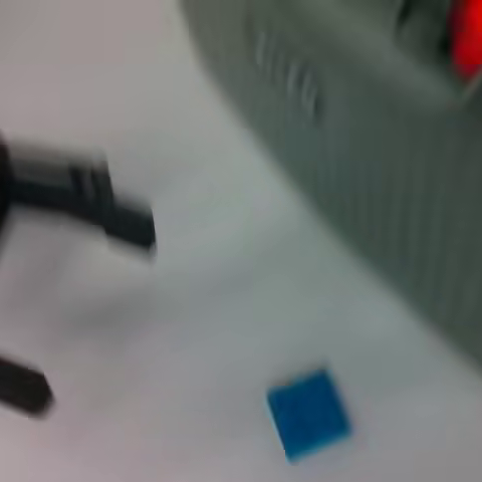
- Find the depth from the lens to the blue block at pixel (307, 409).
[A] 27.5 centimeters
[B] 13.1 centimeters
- A
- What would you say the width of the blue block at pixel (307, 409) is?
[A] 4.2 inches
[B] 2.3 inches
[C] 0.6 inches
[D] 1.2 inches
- D
